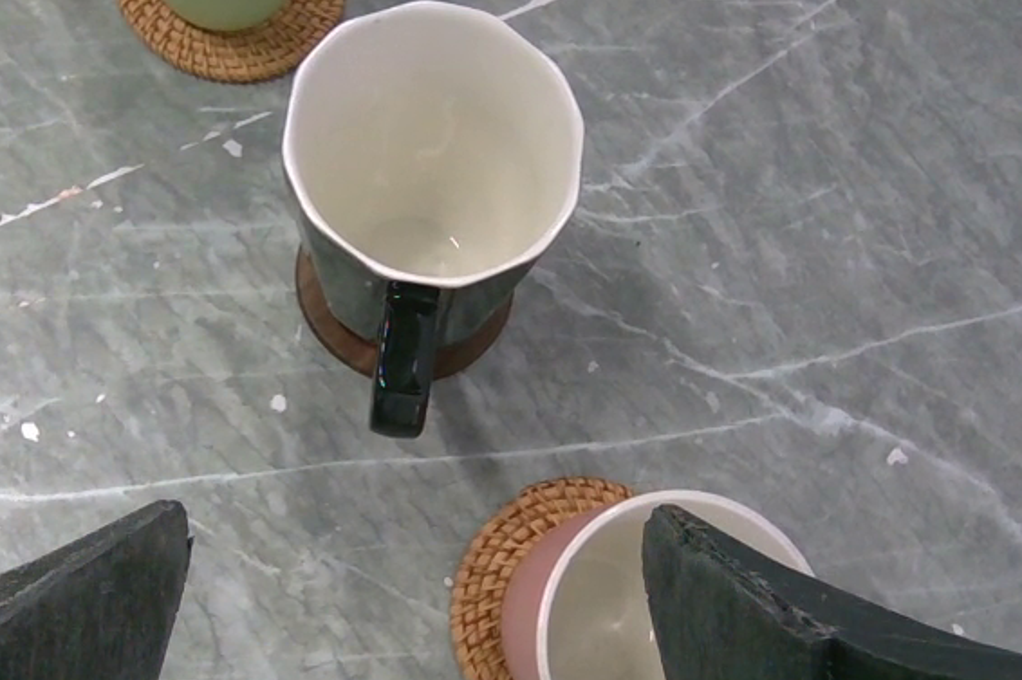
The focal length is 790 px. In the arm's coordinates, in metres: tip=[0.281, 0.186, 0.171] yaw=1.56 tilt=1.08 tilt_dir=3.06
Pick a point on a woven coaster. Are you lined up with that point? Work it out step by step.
Woven coaster: at (495, 538)
Where the gripper would land, going straight down: (383, 558)
Error right in the image ≈ 0.044 m
Error up in the image ≈ 0.007 m
Image right, in the arm's axes = (cos(yaw), sin(yaw)) = (cos(1.56), sin(1.56)) = (0.011, 1.000)
Image up, in the arm's axes = (-sin(yaw), cos(yaw)) = (-1.000, 0.011)
Move = error right × image right + error up × image up = 0.044 × (0.011, 1.000) + 0.007 × (-1.000, 0.011) = (-0.007, 0.044) m
Goal = tip + move = (0.281, 0.186) + (-0.007, 0.044) = (0.274, 0.230) m
Length of the move = √((-0.007)² + 0.044²) = 0.045 m
Lined up (within 0.02 m)? 0.045 ≥ 0.02, so no
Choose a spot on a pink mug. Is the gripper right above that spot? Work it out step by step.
Pink mug: at (575, 626)
Where the gripper would land, going straight down: (383, 558)
Error right in the image ≈ 0.076 m
Error up in the image ≈ -0.027 m
Image right, in the arm's axes = (cos(yaw), sin(yaw)) = (cos(1.56), sin(1.56)) = (0.011, 1.000)
Image up, in the arm's axes = (-sin(yaw), cos(yaw)) = (-1.000, 0.011)
Move = error right × image right + error up × image up = 0.076 × (0.011, 1.000) + (-0.027) × (-1.000, 0.011) = (0.028, 0.076) m
Goal = tip + move = (0.281, 0.186) + (0.028, 0.076) = (0.309, 0.262) m
Length of the move = √(0.028² + 0.076²) = 0.081 m
Lined up (within 0.02 m)? 0.081 ≥ 0.02, so no
